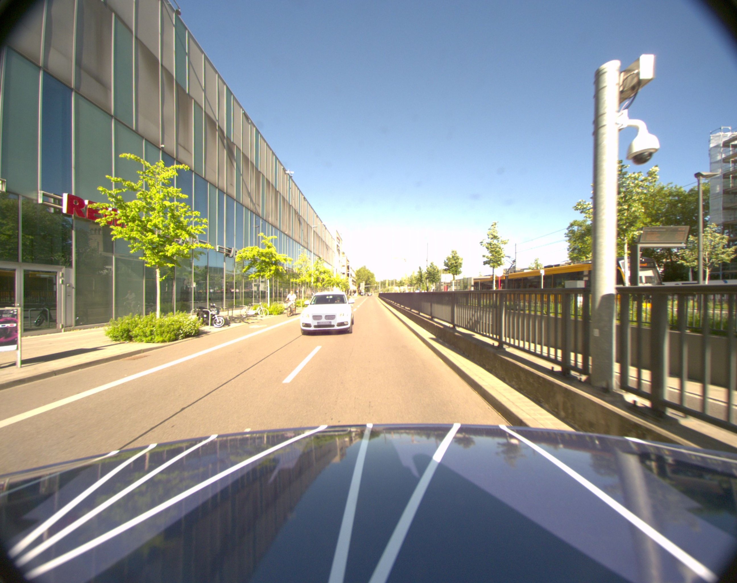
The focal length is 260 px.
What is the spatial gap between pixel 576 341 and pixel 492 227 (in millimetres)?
19001

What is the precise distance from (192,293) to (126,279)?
4.42 metres

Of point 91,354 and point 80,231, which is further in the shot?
point 80,231

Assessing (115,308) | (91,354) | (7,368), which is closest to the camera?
(7,368)

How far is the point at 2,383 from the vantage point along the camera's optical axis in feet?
16.3

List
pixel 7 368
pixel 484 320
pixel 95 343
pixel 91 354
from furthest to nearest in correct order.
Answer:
pixel 95 343
pixel 91 354
pixel 7 368
pixel 484 320

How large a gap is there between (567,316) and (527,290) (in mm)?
24311

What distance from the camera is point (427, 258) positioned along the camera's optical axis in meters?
44.4

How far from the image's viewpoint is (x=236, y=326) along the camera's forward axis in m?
13.3

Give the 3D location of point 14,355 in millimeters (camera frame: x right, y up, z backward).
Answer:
(-7340, -1252, -5344)

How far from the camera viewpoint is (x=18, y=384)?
16.3ft

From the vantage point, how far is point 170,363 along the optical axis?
6716mm

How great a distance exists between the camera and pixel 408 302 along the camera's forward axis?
49.3 feet

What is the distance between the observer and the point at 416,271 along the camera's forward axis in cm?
4900

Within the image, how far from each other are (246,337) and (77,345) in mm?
4878

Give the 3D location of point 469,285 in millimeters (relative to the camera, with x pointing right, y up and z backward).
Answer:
(10687, 995, -27769)

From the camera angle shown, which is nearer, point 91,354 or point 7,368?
point 7,368

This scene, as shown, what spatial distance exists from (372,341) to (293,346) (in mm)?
2599

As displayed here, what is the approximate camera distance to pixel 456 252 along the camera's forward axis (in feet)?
95.4

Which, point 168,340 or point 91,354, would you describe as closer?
point 91,354

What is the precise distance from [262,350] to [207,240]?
13698 mm

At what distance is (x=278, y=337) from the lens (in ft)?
33.0

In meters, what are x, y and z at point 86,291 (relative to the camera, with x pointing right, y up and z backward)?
(-11.40, 0.12, -10.40)
